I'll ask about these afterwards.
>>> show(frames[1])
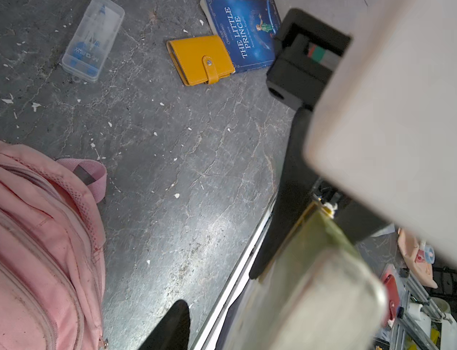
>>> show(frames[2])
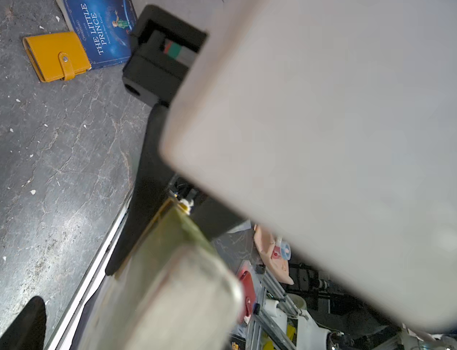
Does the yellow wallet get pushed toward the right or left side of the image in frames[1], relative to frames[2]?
right
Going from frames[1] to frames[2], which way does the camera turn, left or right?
right
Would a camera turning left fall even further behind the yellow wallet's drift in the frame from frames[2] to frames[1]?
yes
